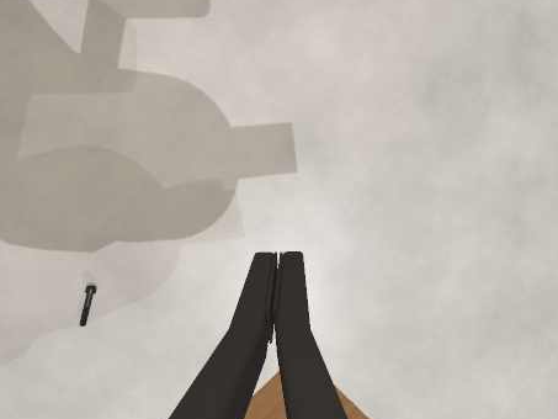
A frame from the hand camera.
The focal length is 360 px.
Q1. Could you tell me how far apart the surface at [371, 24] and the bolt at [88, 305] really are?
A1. 20.4 centimeters

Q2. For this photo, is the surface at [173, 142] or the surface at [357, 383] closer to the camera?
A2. The surface at [173, 142] is closer.

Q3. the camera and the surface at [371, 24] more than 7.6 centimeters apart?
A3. yes

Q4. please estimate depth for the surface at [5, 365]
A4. Estimated at 18.8 centimeters.

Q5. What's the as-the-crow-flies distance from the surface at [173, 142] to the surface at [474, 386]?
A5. I'd say 23.5 centimeters.

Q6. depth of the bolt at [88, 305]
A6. Somewhere near 18.6 centimeters.

